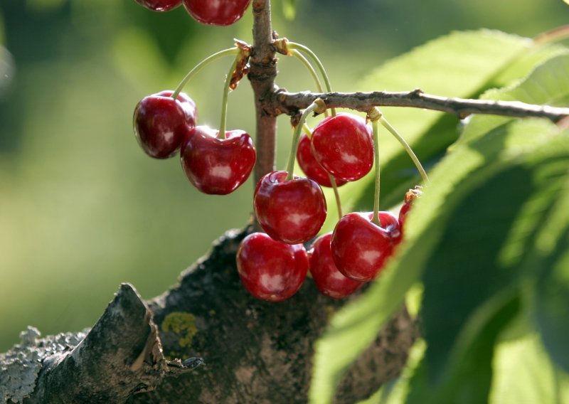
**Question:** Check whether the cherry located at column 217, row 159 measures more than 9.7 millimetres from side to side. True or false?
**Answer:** true

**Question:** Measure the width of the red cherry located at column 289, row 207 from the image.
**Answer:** around 24 millimetres

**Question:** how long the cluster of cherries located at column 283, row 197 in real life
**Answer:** around 93 millimetres

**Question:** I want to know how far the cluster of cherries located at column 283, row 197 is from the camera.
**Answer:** around 355 millimetres

